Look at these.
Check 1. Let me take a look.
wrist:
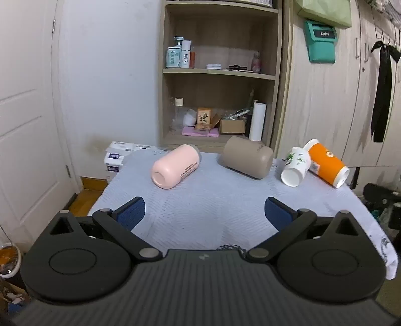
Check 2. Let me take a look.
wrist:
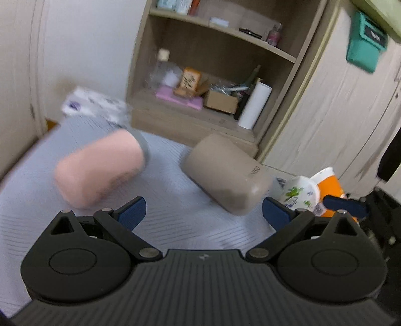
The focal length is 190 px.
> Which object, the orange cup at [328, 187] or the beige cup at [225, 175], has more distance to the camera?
The orange cup lies farther out.
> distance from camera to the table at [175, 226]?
I'd say 8.2 inches.
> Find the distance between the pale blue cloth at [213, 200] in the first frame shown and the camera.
About 13.4 inches from the camera.
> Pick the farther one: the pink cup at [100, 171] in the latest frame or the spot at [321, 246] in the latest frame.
It would be the pink cup at [100, 171] in the latest frame.
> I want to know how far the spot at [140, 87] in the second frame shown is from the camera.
About 25.1 inches from the camera.
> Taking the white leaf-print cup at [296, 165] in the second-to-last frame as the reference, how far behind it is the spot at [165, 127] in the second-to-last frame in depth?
18.5 inches.
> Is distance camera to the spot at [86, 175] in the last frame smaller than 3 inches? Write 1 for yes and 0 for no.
0
